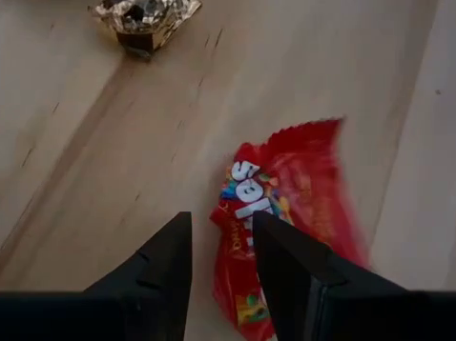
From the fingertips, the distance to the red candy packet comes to 3.1 cm.
